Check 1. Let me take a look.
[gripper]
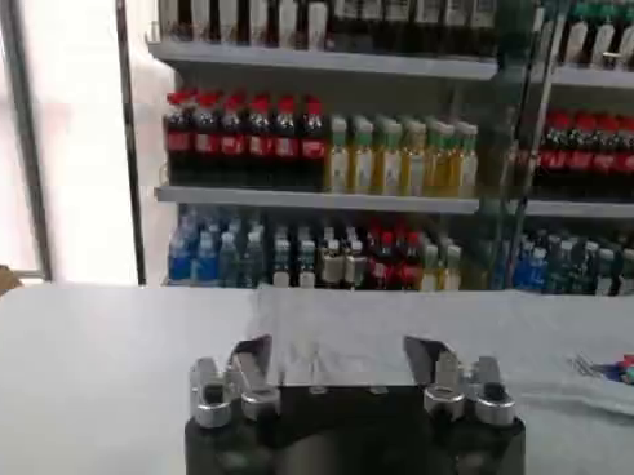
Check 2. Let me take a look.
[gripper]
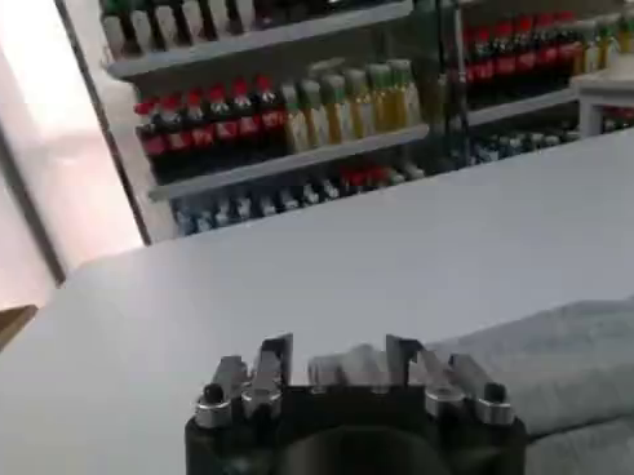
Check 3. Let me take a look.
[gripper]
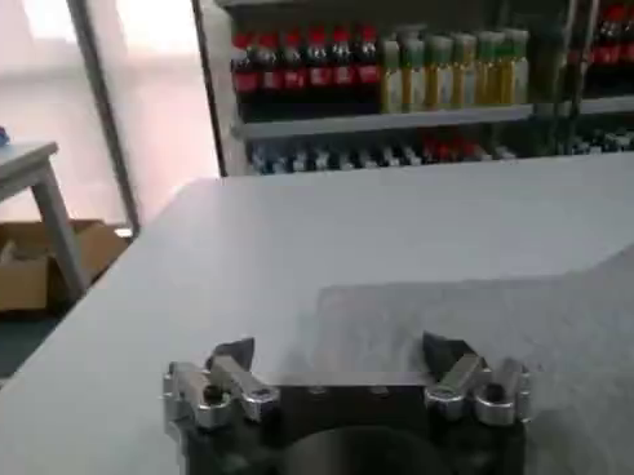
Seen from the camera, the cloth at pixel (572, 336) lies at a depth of 24.6 centimeters.
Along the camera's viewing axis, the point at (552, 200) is 43.6 centimeters out.
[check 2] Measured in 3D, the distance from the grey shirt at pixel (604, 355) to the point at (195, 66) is 152.0 centimeters.
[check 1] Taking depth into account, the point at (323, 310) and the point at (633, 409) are 24.6 centimeters apart.
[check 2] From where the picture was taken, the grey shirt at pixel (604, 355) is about 23.5 centimeters away.
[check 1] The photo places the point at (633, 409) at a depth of 29.1 centimeters.
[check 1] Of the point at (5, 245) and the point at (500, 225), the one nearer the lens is the point at (500, 225).
